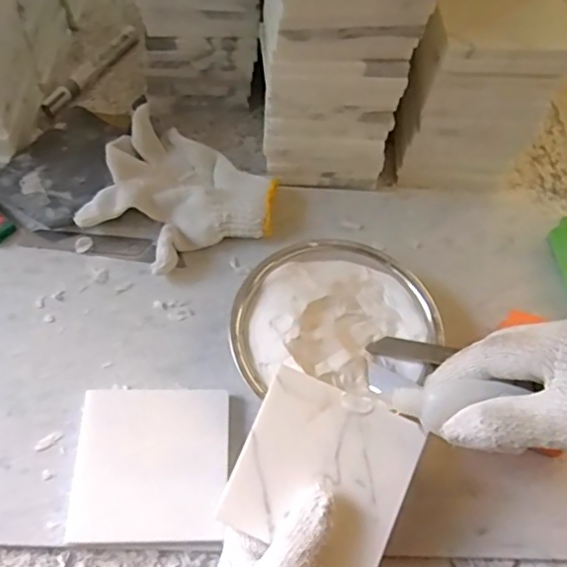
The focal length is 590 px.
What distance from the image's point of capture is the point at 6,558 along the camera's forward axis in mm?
379

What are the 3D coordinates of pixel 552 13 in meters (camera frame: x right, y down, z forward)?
(0.205, -0.206, 0.448)

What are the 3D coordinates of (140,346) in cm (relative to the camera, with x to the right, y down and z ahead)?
(-10.9, 4.8, 45.0)

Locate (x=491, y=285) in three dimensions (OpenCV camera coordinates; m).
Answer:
(0.176, 0.002, 0.497)

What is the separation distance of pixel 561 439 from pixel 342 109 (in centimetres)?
28.5

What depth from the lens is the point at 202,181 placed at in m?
0.520

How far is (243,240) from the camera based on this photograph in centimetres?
50.3

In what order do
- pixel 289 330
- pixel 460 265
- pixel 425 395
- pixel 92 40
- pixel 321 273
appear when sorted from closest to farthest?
1. pixel 425 395
2. pixel 289 330
3. pixel 321 273
4. pixel 460 265
5. pixel 92 40

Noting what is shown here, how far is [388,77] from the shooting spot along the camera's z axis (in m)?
0.429

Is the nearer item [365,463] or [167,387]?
[365,463]

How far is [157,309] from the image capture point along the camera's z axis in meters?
0.465

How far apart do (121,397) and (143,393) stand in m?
0.016

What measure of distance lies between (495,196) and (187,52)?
0.314 m

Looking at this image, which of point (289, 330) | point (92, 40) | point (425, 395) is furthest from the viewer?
point (92, 40)

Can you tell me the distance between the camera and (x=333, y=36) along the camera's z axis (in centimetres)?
38.9

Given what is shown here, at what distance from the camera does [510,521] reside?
407mm

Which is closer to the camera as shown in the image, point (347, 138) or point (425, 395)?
point (425, 395)

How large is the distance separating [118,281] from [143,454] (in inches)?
5.70

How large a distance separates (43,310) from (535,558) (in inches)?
15.66

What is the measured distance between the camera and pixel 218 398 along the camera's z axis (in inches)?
16.73

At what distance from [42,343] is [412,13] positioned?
352 millimetres

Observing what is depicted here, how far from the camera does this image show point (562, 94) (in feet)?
2.126
